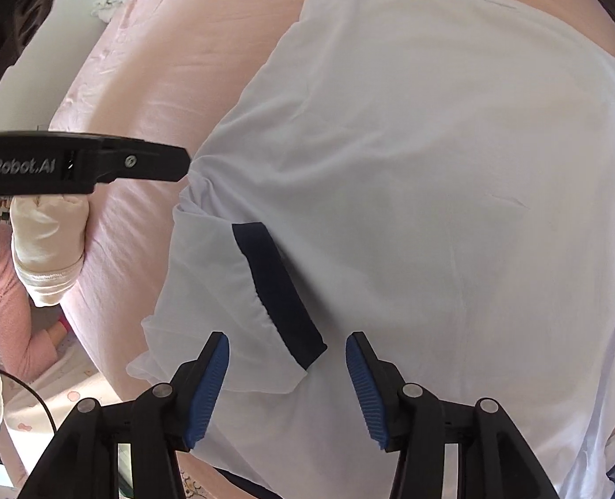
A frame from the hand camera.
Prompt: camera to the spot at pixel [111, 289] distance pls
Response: 0.215 m

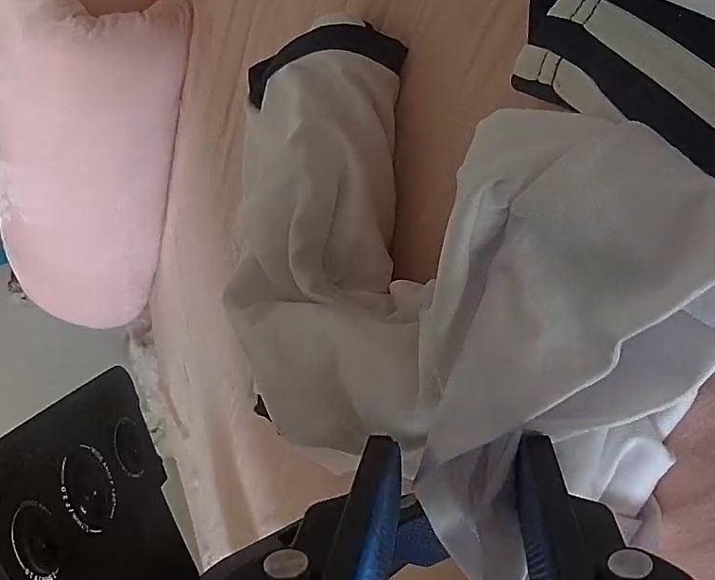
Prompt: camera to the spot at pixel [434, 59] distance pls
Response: 0.220 m

